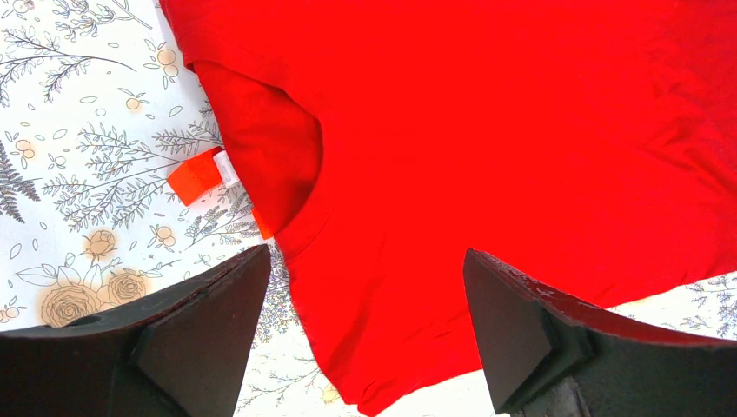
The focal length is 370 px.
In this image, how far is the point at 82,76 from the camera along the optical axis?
26.3 cm

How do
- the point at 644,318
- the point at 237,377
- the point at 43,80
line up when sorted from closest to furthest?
1. the point at 237,377
2. the point at 43,80
3. the point at 644,318

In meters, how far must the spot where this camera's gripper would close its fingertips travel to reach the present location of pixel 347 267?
0.152

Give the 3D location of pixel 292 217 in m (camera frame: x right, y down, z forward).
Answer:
(-0.057, 0.004, 0.275)

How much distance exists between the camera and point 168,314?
81 mm

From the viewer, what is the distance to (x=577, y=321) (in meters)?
0.074

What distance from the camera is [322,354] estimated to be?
0.312m

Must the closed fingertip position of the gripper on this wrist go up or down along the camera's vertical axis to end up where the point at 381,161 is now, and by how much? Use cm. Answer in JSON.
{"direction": "up", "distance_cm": 6.0}

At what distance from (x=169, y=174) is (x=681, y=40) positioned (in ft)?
1.553

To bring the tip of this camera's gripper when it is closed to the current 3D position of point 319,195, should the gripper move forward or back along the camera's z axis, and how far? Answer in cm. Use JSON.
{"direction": "forward", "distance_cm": 12.7}

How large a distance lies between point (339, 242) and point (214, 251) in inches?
3.90

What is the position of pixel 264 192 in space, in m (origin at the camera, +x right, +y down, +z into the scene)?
(-0.076, -0.015, 0.270)

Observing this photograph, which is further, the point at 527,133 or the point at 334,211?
the point at 527,133

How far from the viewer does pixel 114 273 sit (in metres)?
0.281

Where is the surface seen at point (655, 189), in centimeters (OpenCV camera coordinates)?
(28.1, -2.2, 36.3)

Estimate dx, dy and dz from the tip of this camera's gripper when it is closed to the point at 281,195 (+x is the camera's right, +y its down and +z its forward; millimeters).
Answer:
(-63, -31, 123)

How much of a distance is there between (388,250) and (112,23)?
0.262 metres

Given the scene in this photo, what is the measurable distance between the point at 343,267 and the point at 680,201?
34.5cm

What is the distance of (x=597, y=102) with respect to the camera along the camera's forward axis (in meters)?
0.341

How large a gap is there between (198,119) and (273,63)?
0.071 meters

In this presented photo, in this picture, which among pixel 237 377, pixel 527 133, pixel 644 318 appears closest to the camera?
pixel 237 377

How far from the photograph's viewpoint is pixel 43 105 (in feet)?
0.854

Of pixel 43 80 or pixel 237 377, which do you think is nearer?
pixel 237 377

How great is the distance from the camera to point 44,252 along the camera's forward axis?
27.1 cm

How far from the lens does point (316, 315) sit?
11.85 inches

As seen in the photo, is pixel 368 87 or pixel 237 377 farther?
pixel 368 87

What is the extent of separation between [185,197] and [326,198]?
10.6 centimetres
